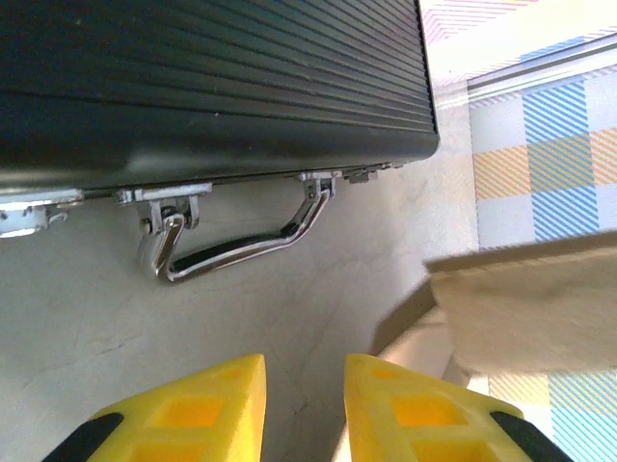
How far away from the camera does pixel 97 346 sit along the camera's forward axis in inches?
5.17

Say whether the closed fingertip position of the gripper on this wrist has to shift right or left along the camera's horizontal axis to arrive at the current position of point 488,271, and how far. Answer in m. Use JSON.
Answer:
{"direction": "right", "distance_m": 0.048}

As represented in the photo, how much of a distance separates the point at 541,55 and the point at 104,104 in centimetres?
74.4

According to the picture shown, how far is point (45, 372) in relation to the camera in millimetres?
118

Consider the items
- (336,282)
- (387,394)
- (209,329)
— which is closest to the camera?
(387,394)

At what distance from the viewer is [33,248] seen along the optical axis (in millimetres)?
118

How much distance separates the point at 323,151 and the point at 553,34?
0.621 m

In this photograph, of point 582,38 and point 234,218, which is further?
point 582,38

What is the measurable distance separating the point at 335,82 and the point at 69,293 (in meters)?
0.125

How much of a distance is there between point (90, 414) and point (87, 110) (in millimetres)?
106

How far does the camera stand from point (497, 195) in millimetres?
675

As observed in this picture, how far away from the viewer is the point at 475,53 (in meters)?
0.608

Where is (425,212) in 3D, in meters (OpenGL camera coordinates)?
(0.136, 0.022, -0.418)

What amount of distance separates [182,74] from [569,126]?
721 mm

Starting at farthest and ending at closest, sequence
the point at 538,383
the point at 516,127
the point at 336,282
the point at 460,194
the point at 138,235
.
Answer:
the point at 516,127
the point at 538,383
the point at 460,194
the point at 336,282
the point at 138,235

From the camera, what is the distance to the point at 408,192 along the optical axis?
1.245 ft

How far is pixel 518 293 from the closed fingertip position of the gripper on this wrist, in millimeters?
60

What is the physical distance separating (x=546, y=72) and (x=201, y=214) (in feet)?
2.261

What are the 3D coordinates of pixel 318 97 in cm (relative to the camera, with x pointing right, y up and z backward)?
(0.6, 5.0, -14.1)

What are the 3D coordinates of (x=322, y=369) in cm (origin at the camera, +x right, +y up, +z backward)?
(1.2, -8.6, -23.8)

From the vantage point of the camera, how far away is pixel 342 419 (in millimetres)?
252

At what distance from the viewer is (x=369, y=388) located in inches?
2.84

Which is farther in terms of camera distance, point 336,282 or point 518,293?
point 336,282

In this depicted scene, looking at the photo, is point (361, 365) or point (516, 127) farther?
point (516, 127)

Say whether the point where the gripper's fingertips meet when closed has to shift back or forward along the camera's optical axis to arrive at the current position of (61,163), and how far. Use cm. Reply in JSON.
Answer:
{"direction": "back", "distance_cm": 2.1}

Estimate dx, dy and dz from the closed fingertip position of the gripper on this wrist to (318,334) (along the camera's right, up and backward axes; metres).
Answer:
(0.009, -0.029, -0.144)

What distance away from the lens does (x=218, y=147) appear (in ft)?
0.338
